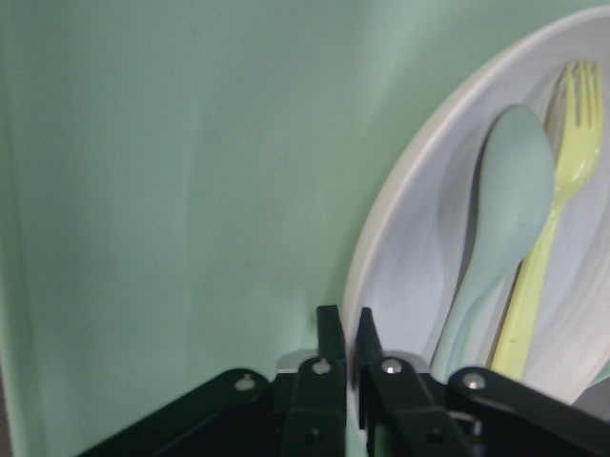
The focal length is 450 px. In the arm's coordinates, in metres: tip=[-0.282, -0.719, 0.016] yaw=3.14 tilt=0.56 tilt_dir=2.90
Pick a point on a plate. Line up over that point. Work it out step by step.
Plate: pixel (410, 259)
Going straight down, the gripper lands at: (322, 316)
Offset right in the picture ~ 0.033 m
Offset up in the picture ~ 0.020 m
Picture right, in the arm's axes = (cos(yaw), sin(yaw)) = (cos(3.14), sin(3.14)) = (-1.000, 0.002)
Picture up, in the arm's axes = (-sin(yaw), cos(yaw)) = (-0.002, -1.000)
Move = offset right * picture right + offset up * picture up = 0.033 * (-1.000, 0.002) + 0.020 * (-0.002, -1.000) = (-0.033, -0.020) m
Target = tip + move = (-0.282, -0.719) + (-0.033, -0.020) = (-0.315, -0.739) m
Distance to move = sqrt((-0.033)**2 + (-0.020)**2) = 0.039 m
Already lined up (within 0.02 m)? 0.039 >= 0.02, so no
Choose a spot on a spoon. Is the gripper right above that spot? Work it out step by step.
Spoon: pixel (518, 167)
Going straight down, the gripper lands at: (322, 316)
Offset right in the picture ~ 0.070 m
Offset up in the picture ~ 0.054 m
Picture right, in the arm's axes = (cos(yaw), sin(yaw)) = (cos(3.14), sin(3.14)) = (-1.000, 0.002)
Picture up, in the arm's axes = (-sin(yaw), cos(yaw)) = (-0.002, -1.000)
Move = offset right * picture right + offset up * picture up = 0.070 * (-1.000, 0.002) + 0.054 * (-0.002, -1.000) = (-0.070, -0.054) m
Target = tip + move = (-0.282, -0.719) + (-0.070, -0.054) = (-0.352, -0.773) m
Distance to move = sqrt((-0.070)**2 + (-0.054)**2) = 0.088 m
Lined up (within 0.02 m)? 0.088 >= 0.02, so no
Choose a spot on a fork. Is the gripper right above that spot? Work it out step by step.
Fork: pixel (583, 119)
Going straight down, the gripper lands at: (322, 316)
Offset right in the picture ~ 0.101 m
Offset up in the picture ~ 0.070 m
Picture right, in the arm's axes = (cos(yaw), sin(yaw)) = (cos(3.14), sin(3.14)) = (-1.000, 0.002)
Picture up, in the arm's axes = (-sin(yaw), cos(yaw)) = (-0.002, -1.000)
Move = offset right * picture right + offset up * picture up = 0.101 * (-1.000, 0.002) + 0.070 * (-0.002, -1.000) = (-0.101, -0.070) m
Target = tip + move = (-0.282, -0.719) + (-0.101, -0.070) = (-0.383, -0.789) m
Distance to move = sqrt((-0.101)**2 + (-0.070)**2) = 0.123 m
Lined up (within 0.02 m)? 0.123 >= 0.02, so no
